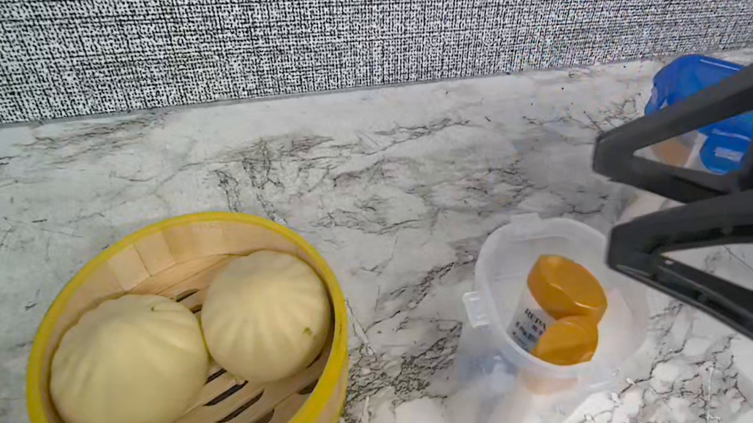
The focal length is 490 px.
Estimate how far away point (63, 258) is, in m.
0.34
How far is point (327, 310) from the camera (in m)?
0.29
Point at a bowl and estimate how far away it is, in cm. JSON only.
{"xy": [165, 262], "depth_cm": 30.3}
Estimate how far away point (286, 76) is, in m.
0.49
